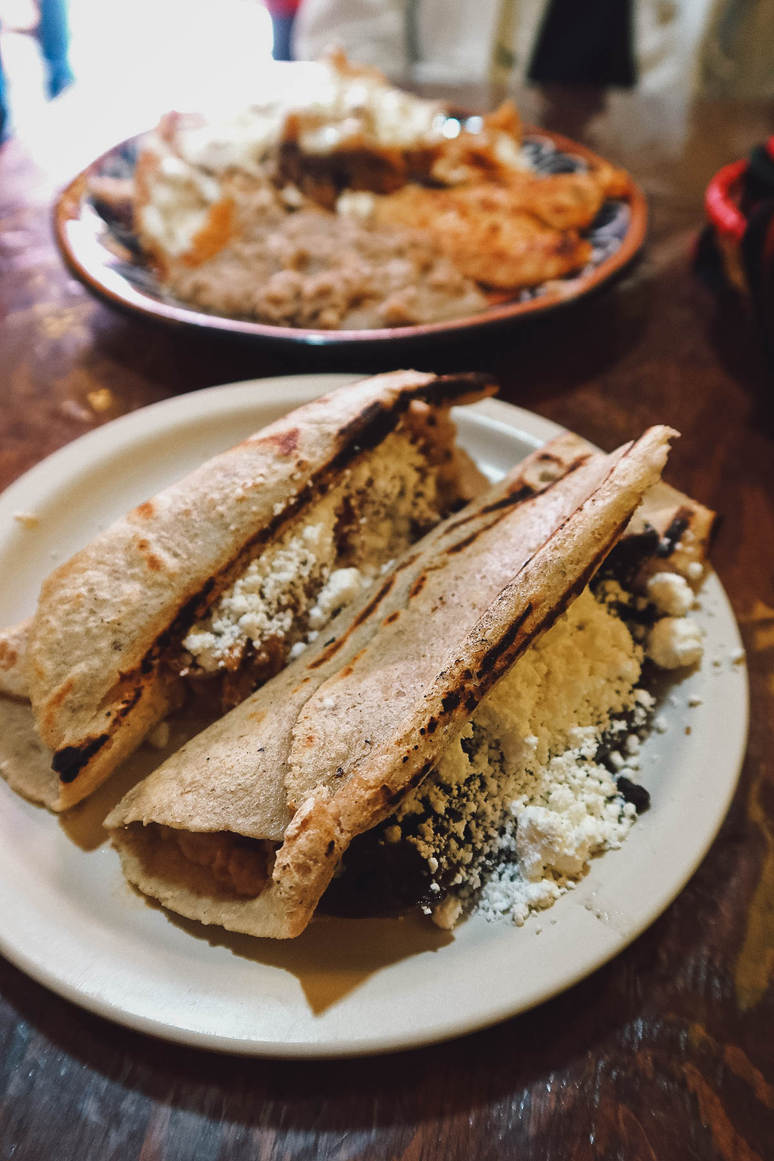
Based on the photo, the length of the plate rim seen at (340, 339) is estimated at 21.1 centimetres.
The plate rim seen at (340, 339) appears at a camera distance of 32.5 centimetres.
